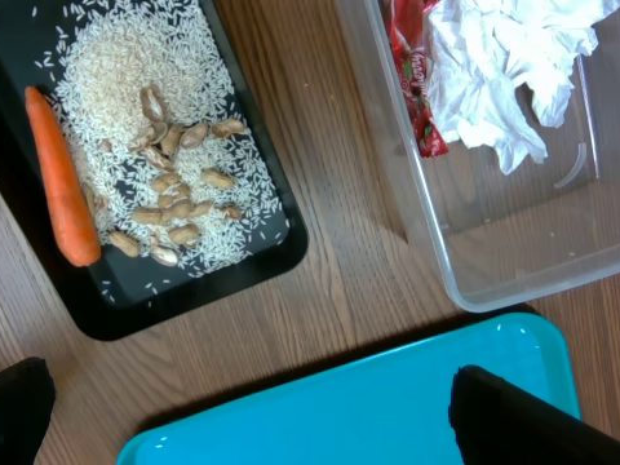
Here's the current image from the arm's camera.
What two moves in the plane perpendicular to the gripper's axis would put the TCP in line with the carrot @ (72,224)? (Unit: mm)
left: 133, down: 57
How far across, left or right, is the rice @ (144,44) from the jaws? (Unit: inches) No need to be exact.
left: 3
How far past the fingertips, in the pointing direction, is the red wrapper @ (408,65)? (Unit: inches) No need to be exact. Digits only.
9
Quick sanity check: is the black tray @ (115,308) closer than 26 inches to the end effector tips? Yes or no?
yes
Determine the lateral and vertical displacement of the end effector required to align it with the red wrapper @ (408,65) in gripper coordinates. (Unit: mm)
right: 101, up: 51
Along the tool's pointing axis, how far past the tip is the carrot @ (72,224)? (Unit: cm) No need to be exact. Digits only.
21
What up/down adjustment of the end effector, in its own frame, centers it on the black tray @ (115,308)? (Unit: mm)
down: 138
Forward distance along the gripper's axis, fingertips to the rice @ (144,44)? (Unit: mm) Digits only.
255
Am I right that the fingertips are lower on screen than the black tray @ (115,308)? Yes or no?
yes
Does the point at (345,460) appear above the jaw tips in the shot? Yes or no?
no
